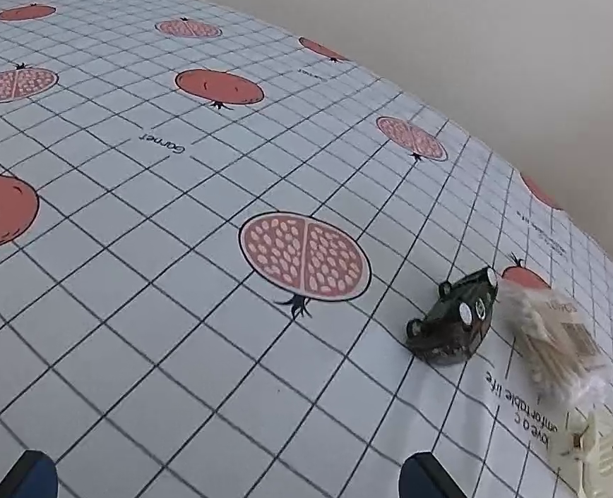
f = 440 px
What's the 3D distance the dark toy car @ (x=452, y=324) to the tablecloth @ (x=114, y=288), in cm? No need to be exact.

15 centimetres

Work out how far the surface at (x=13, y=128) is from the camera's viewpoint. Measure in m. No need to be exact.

0.23 metres

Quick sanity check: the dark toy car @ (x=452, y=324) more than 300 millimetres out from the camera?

no

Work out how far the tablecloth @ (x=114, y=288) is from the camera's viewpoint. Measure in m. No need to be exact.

0.17 metres

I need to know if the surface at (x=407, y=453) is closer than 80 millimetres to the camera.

no

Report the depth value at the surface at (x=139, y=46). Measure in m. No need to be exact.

0.36 metres

